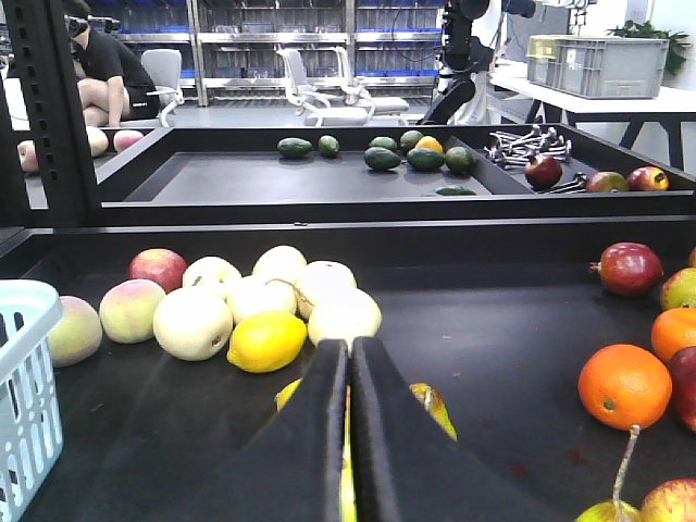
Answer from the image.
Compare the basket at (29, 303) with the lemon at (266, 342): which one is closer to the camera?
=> The basket is the nearer one.
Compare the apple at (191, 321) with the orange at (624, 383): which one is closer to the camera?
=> The orange is the nearer one.
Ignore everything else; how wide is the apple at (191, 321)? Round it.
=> Probably around 8 cm.
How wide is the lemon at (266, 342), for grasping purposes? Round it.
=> It measures about 8 cm.
